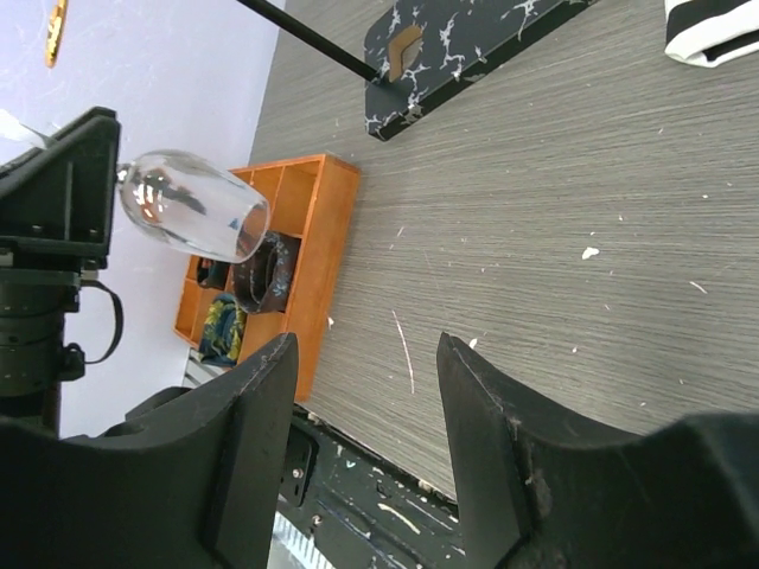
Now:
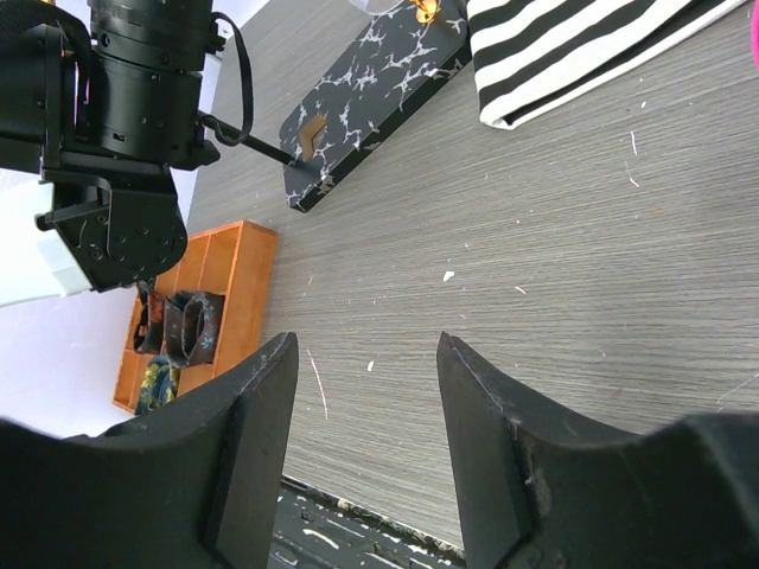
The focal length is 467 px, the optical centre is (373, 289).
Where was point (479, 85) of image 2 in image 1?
[672, 2]
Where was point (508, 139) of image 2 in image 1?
[702, 81]
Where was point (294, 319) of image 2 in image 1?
[378, 273]
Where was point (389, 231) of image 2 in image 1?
[509, 186]
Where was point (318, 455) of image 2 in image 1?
[400, 430]
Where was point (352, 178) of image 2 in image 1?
[460, 113]
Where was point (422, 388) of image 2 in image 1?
[540, 382]
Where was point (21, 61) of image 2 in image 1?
out of view
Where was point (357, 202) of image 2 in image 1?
[467, 144]
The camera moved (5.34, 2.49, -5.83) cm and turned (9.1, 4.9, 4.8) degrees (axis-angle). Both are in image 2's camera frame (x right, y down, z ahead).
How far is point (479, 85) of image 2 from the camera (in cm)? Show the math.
Same point in image 1: (672, 2)
Lens distortion: small
With the camera's turn undone = (672, 2) rotated by (-9.1, -4.9, -4.8) degrees = (579, 87)
Shift in x = 579 − 479 = 100 px
Pixels from centre = 579 − 373 = 206 px
Depth = (focal length × move right − pixels from centre × move ahead) / shift = (467 × 5.34 − 206 × (-5.83)) / 100 = (2493.78 − (-1200.98)) / 100 = 3694.76 / 100 = 36.9 cm
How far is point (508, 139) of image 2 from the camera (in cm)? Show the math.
Same point in image 1: (702, 81)
Lens distortion: small
With the camera's turn undone = (702, 81) rotated by (-9.1, -4.9, -4.8) degrees = (616, 151)
Shift in x = 616 − 508 = 108 px
Pixels from centre = 616 − 373 = 243 px
Depth = (focal length × move right − pixels from centre × move ahead) / shift = (467 × 5.34 − 243 × (-5.83)) / 108 = (2493.78 − (-1416.69)) / 108 = 3910.47 / 108 = 36.2 cm
